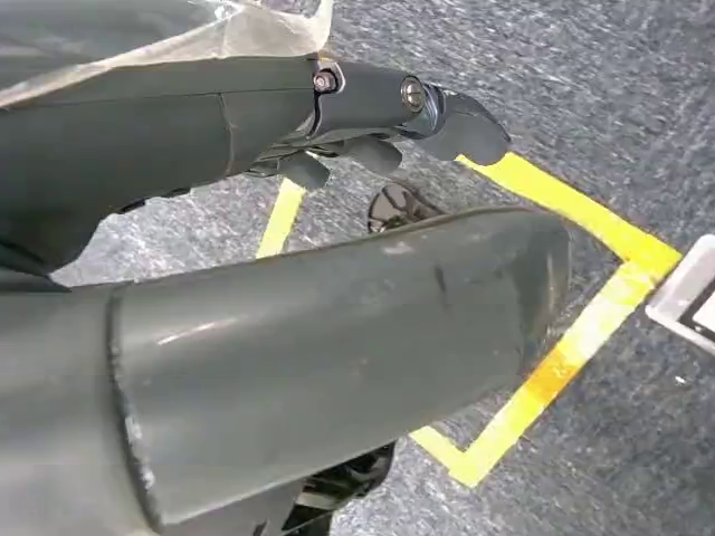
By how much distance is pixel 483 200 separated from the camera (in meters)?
0.59

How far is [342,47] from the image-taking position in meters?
0.63

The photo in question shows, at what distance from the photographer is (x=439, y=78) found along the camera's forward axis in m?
0.57

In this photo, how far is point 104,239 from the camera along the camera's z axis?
1.03m
